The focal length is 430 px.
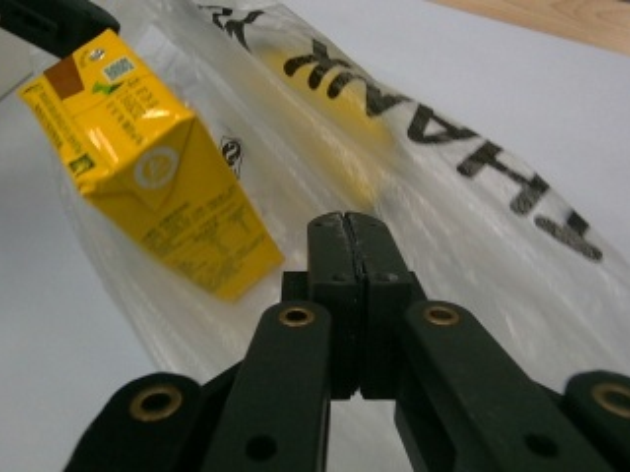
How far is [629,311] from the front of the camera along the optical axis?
0.553 feet

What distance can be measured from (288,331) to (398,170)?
15.2cm

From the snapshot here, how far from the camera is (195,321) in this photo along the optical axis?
0.211 metres

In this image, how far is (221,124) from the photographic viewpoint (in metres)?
0.250

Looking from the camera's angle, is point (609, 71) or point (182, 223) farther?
point (609, 71)

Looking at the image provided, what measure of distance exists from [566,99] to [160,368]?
0.838 ft

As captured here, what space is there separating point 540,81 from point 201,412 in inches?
10.26

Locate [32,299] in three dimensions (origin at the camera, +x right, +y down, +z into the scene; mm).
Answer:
(-157, 36, 237)

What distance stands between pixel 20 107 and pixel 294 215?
0.255m

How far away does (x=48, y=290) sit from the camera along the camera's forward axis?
0.238m

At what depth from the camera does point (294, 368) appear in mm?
62

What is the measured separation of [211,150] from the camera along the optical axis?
139mm

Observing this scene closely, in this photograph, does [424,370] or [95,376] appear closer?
[424,370]

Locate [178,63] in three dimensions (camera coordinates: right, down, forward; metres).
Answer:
(-0.093, -0.118, 0.291)

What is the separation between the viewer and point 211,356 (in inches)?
7.92

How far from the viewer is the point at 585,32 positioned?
28.1 cm

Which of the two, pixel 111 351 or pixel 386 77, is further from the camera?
pixel 386 77

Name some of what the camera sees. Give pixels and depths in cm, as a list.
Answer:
- carton (158, 168): 13.0 cm
